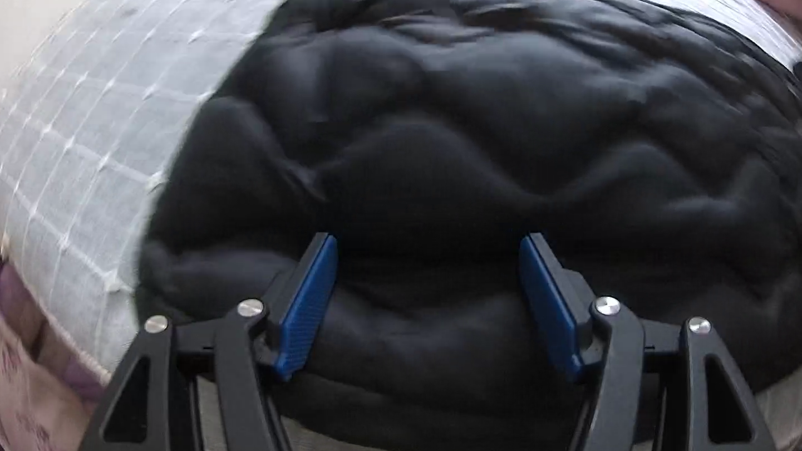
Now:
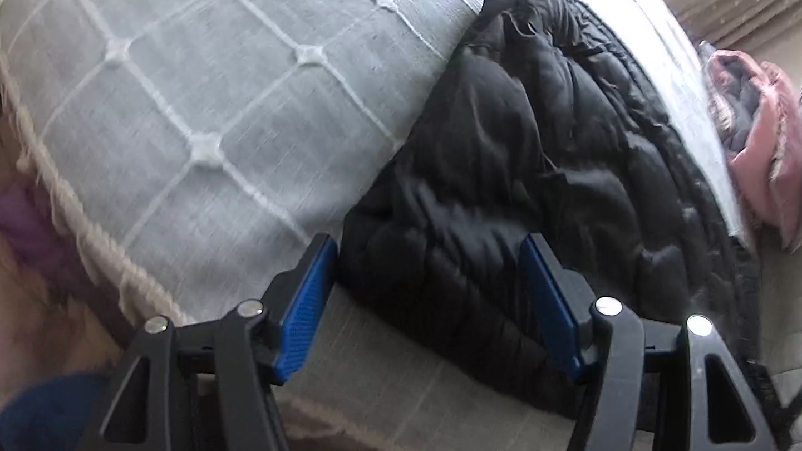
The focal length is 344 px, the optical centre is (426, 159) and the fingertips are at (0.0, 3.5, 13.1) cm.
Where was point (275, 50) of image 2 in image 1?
[136, 190]
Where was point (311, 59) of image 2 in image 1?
[154, 184]
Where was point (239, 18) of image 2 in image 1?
[116, 181]
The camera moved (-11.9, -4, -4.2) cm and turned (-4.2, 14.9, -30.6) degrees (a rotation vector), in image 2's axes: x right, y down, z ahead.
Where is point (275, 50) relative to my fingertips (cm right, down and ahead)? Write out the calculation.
Same point in image 1: (136, 190)
Lens distortion: too large to triangulate
Estimated depth ≈ 14.2 cm
Right of the camera ≈ -6.9 cm
Down from the camera ≈ -5.0 cm
Offset = (right, down, depth) − fingertips = (-6.9, -5.0, 14.2) − (0.0, 3.5, 13.1) = (-6.9, -8.5, 1.1) cm
Would the fingertips close on that exact spot? no
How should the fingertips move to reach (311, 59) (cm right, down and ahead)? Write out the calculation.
Same point in image 1: (154, 184)
Lens distortion: too large to triangulate
Estimated depth ≈ 14.9 cm
Right of the camera ≈ -5.3 cm
Down from the camera ≈ -4.6 cm
Offset = (right, down, depth) − fingertips = (-5.3, -4.6, 14.9) − (0.0, 3.5, 13.1) = (-5.3, -8.1, 1.8) cm
Would the fingertips close on that exact spot? no
